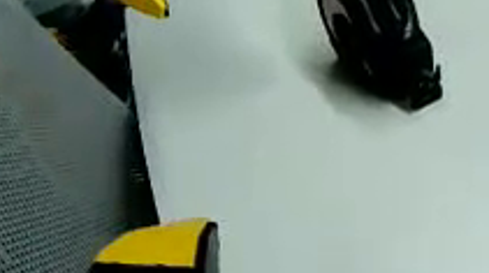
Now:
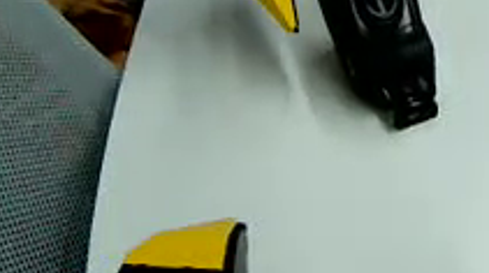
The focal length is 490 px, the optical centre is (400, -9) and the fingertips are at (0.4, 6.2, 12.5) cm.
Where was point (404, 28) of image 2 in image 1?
[407, 33]
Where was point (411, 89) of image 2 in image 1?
[418, 78]
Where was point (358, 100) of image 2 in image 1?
[371, 95]
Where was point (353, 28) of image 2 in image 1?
[370, 35]
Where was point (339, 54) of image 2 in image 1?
[347, 61]
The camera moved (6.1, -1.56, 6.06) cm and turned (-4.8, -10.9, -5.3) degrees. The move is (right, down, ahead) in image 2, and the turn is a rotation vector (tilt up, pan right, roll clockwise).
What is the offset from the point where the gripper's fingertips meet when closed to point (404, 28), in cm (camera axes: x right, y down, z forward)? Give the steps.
In image 1: (407, 33)
Lens distortion: small
Without the rotation = (407, 33) rotated by (4.8, 10.9, 5.3) degrees = (499, -3)
Shift in x = 499 - 404 = 95 px
Pixels from centre = 499 - 400 = 99 px
Depth = (focal length × move right - pixels from centre × move ahead) / shift = (490 × 6.1 - 99 × 6.06) / 95 = (2989 - 599.94) / 95 = 2389.06 / 95 = 25.1 cm
Right of the camera = (x - centre x) × depth / focal length = (404 - 400) × 25.1 / 490 = 0.2 cm
Down from the camera = (y - centre y) × depth / focal length = (28 - (-9)) × 25.1 / 490 = 1.9 cm
From the fingertips = (right, down, depth) - fingertips = (0.2, 1.9, 25.1) - (0.4, 6.2, 12.5) = (-0.2, -4.3, 12.6) cm
Would closing now pinch that exact spot? no
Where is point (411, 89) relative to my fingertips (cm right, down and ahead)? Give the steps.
In image 1: (418, 78)
Lens distortion: small
Without the rotation = (418, 78) rotated by (4.8, 10.9, 5.3) degrees = (506, 43)
Shift in x = 506 - 411 = 95 px
Pixels from centre = 506 - 400 = 106 px
Depth = (focal length × move right - pixels from centre × move ahead) / shift = (490 × 6.1 - 106 × 6.06) / 95 = (2989 - 642.36) / 95 = 2346.64 / 95 = 24.7 cm
Right of the camera = (x - centre x) × depth / focal length = (411 - 400) × 24.7 / 490 = 0.6 cm
Down from the camera = (y - centre y) × depth / focal length = (89 - (-9)) × 24.7 / 490 = 4.9 cm
From the fingertips = (right, down, depth) - fingertips = (0.6, 4.9, 24.7) - (0.4, 6.2, 12.5) = (0.2, -1.3, 12.2) cm
Would closing now pinch that exact spot? no
